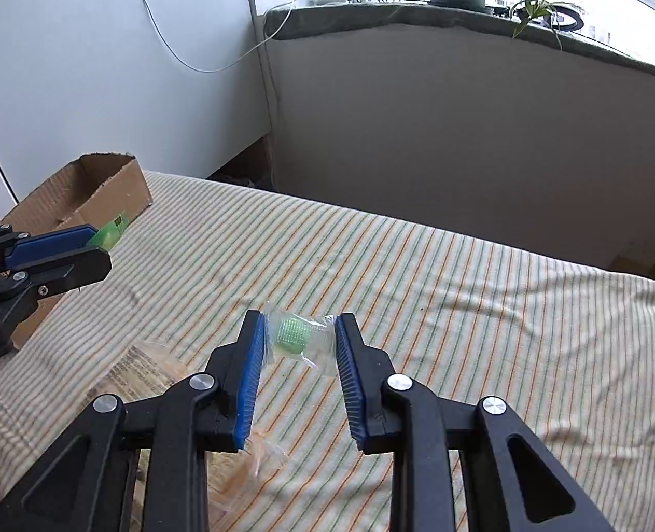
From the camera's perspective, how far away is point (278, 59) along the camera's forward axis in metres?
0.620

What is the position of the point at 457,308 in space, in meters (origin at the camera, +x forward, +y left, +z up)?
(0.218, -0.095, -0.032)

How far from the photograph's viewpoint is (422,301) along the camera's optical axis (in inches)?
8.91

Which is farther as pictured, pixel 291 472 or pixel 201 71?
pixel 201 71

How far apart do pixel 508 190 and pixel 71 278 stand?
0.708 m

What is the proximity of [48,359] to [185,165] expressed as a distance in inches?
19.19

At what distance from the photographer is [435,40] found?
17.82 inches

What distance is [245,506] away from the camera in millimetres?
134

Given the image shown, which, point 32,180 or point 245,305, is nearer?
point 245,305

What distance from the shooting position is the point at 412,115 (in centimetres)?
58.0

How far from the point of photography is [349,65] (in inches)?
22.21

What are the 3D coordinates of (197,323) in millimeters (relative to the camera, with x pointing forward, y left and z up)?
(223, 96, -45)

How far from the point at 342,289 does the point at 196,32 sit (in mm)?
577

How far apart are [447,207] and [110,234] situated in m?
0.677

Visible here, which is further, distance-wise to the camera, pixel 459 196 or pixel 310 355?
pixel 459 196

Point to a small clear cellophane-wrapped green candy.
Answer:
(294, 332)

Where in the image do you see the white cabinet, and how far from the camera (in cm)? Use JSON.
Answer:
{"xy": [87, 84], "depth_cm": 32.1}

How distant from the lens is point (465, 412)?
7.2cm

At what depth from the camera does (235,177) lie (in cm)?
81.7

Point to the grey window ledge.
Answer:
(398, 19)
